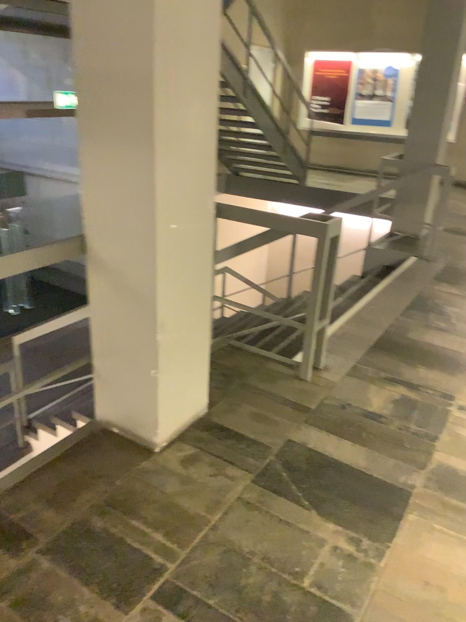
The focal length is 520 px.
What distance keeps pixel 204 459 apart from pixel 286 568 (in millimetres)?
620

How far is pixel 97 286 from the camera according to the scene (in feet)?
6.66

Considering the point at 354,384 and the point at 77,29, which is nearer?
the point at 77,29

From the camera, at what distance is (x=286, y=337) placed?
11.8 feet

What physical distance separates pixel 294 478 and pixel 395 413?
0.78 m

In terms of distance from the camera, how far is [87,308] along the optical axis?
212cm

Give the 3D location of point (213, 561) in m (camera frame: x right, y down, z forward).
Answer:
(-0.06, 0.87, 1.75)

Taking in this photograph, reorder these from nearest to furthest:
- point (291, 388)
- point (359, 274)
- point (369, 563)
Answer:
point (369, 563) → point (291, 388) → point (359, 274)

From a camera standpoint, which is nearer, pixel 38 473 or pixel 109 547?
pixel 109 547

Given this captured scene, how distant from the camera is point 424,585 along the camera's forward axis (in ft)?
5.62

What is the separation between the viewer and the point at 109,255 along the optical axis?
196cm

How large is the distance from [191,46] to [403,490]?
1.89 metres

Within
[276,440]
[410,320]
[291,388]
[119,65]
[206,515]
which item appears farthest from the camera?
[410,320]

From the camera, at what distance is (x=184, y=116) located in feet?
6.29

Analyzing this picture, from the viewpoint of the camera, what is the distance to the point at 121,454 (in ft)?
7.30

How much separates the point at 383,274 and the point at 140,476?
10.8 feet

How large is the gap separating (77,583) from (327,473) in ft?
3.47

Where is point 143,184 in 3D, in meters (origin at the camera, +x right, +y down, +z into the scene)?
(-0.31, -0.42, 1.81)

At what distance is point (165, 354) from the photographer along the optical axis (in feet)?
7.21

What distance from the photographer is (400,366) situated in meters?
3.09

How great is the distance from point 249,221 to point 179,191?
0.80m

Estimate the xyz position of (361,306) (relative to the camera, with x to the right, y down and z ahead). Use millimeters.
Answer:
(991, 15, 3949)

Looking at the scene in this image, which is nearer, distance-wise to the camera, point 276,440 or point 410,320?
point 276,440
